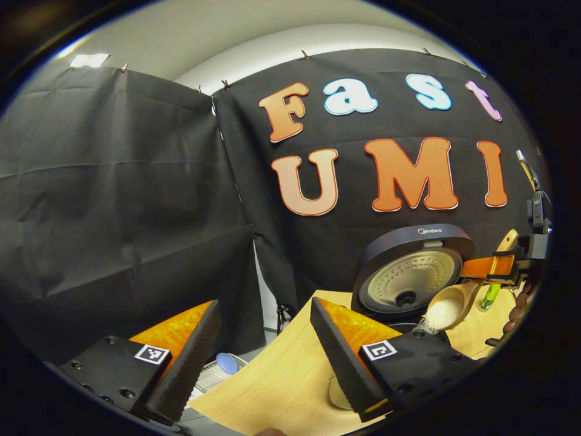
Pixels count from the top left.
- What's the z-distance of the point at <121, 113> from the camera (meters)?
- It's 0.393 m away.
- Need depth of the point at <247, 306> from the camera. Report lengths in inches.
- That's 40.8 in.
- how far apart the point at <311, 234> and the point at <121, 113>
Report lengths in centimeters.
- Estimated: 102.7 cm.
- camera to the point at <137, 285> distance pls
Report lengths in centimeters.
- It's 41.5 cm away.
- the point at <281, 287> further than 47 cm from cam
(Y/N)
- Y
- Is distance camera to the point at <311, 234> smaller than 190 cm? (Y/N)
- Y
